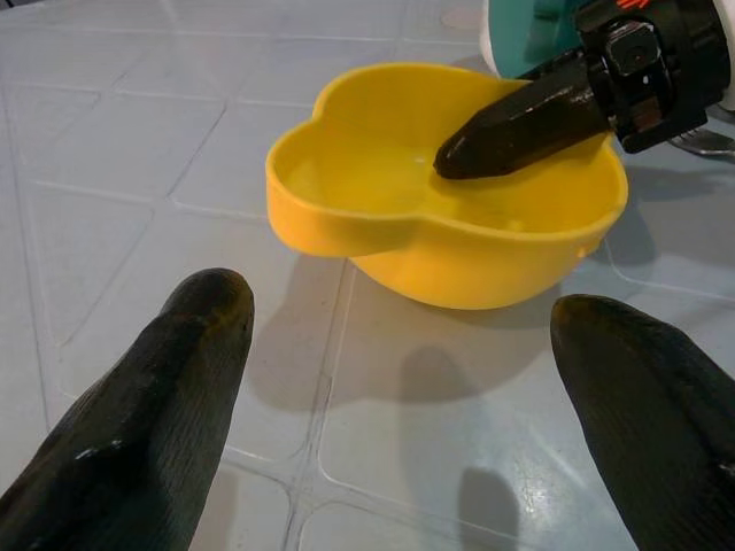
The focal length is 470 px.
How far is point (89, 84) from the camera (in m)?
0.373
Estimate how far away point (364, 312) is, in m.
0.198
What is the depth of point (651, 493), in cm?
6.8
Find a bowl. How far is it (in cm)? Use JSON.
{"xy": [358, 194], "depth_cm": 20.6}
